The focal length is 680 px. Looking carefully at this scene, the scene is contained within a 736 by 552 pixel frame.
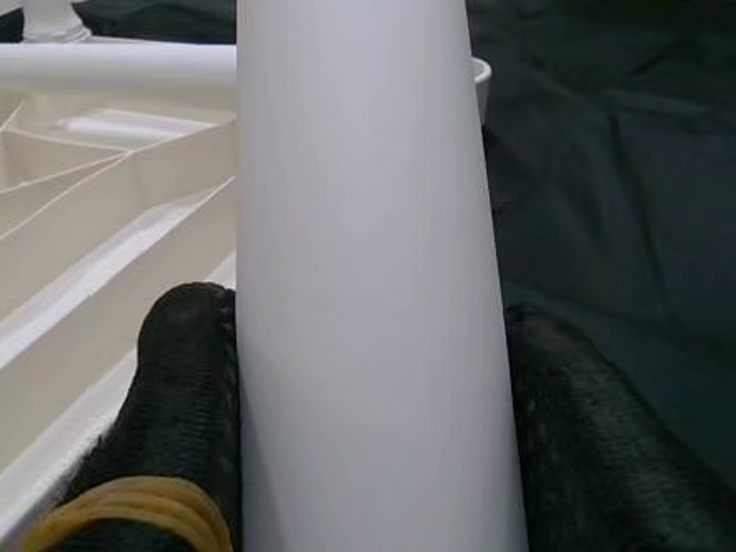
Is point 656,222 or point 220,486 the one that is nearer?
point 220,486

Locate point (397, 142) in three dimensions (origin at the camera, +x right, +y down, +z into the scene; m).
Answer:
(0.003, -0.016, 0.081)

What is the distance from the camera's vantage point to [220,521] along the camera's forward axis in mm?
58

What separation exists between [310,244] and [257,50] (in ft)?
0.094

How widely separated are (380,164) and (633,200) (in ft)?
0.989

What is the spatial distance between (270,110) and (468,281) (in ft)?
0.106

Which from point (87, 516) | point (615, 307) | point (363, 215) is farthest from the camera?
point (615, 307)

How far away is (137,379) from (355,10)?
5.1 centimetres

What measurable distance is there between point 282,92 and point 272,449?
4.3 centimetres

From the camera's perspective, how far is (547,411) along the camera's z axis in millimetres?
73

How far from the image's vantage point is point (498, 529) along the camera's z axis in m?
0.071

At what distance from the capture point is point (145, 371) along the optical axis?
0.234 feet

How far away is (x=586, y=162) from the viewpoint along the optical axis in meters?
0.388

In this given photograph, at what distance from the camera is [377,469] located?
0.069 meters

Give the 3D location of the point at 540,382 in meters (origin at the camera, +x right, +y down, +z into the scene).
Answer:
(0.019, 0.012, 0.075)

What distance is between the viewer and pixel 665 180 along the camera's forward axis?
367 mm

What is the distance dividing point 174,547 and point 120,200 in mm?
245

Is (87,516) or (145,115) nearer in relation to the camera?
(87,516)

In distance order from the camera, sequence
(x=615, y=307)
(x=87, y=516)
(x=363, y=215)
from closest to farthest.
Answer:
(x=87, y=516) < (x=363, y=215) < (x=615, y=307)

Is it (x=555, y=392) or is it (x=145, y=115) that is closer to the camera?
(x=555, y=392)

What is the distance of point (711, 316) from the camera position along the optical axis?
0.898ft

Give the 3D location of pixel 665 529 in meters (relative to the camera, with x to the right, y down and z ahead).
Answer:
(0.024, 0.021, 0.057)

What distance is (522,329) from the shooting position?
0.083m
